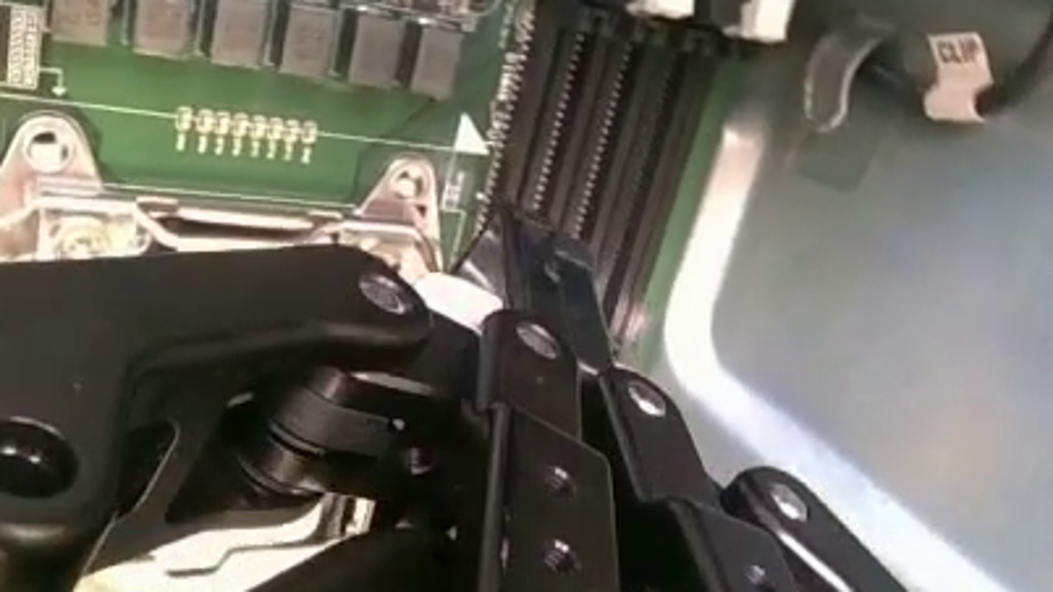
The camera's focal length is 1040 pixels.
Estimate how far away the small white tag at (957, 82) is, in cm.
15.2
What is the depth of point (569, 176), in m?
0.184
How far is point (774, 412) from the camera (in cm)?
19.3
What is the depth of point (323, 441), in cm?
10.3
